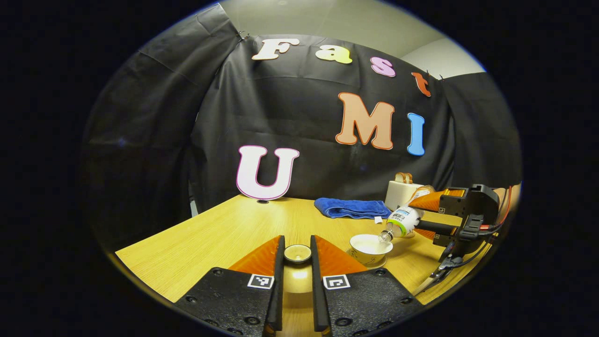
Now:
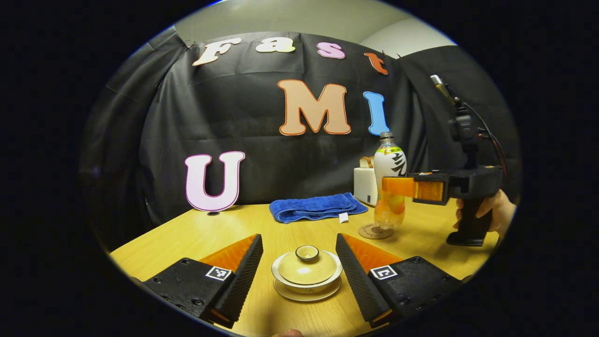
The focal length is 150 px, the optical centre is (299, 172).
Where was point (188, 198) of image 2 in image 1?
[238, 184]
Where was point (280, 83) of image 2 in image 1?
[340, 95]
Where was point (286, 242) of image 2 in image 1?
[334, 233]
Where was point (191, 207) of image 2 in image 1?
[239, 192]
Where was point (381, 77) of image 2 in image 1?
[424, 99]
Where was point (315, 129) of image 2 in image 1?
[364, 142]
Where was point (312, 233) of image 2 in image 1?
[354, 229]
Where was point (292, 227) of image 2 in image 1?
[338, 222]
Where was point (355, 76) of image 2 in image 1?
[403, 96]
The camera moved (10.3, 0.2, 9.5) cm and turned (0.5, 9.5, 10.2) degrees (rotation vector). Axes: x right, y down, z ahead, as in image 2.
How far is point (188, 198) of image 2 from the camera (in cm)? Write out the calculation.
Match in image 1: (238, 184)
Lens distortion: too large to triangulate
Depth by eye ~ 51.5 cm
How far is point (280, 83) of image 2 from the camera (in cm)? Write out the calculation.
Match in image 1: (340, 95)
Lens distortion: too large to triangulate
Depth by eye ~ 59.2 cm
